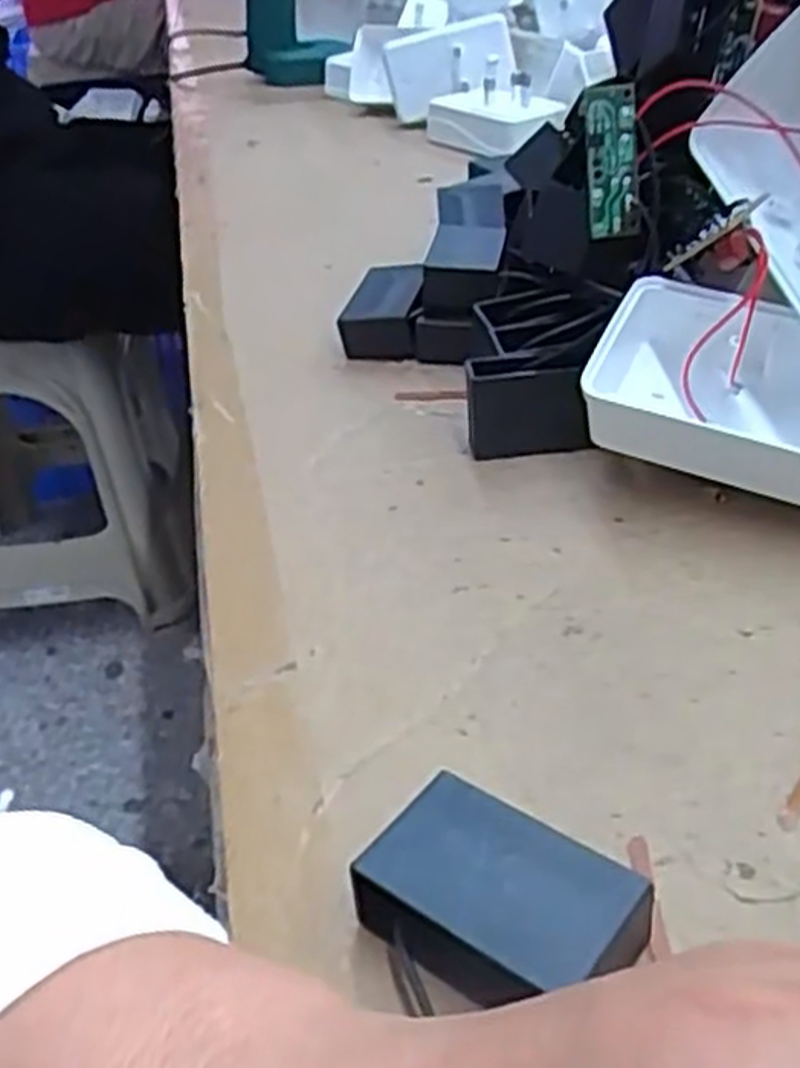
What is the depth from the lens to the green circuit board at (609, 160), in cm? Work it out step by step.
Opposite edges: (606, 84), (614, 238)
Physical span across the view ≈ 4.9 cm
Span in pixels = √((614 − 606)² + (238 − 84)²) = 154 px
Focal length ≈ 1060 px
Distance = focal length × physical span ÷ span in pixels = 1060 × 4.9 ÷ 154 = 33.7 cm
